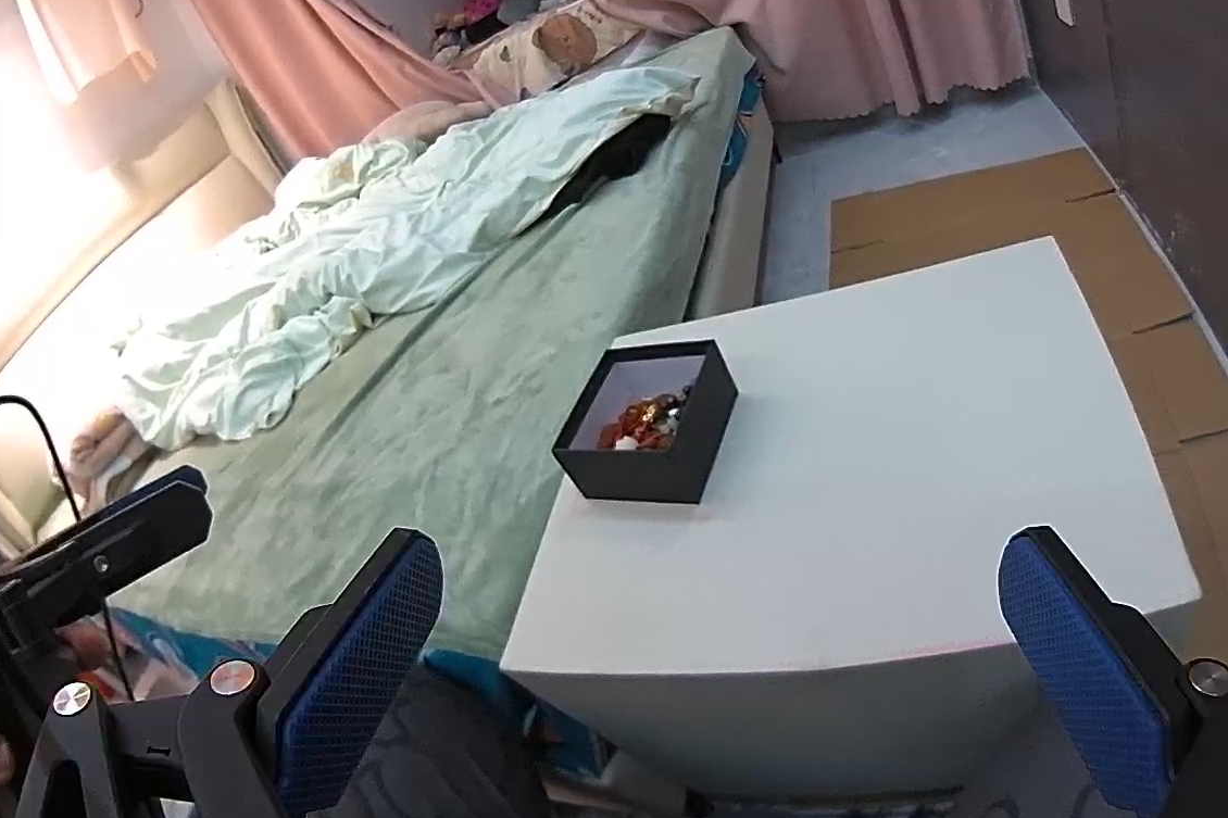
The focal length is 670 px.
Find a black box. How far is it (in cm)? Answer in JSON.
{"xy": [638, 476], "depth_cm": 46.2}
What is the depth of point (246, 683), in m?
0.062
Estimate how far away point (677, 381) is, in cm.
54.6
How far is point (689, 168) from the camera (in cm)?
104.3
